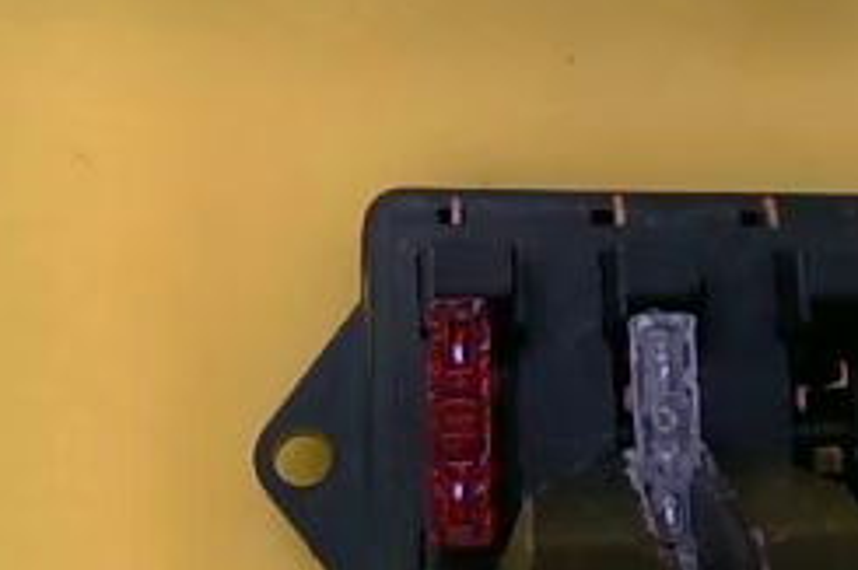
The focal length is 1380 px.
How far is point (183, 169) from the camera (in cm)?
12.7
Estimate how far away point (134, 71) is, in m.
0.128
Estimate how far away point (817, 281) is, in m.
0.110
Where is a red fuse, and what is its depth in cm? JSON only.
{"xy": [464, 466], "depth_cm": 10.5}
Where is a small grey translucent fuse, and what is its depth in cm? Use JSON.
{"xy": [667, 361], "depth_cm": 10.7}
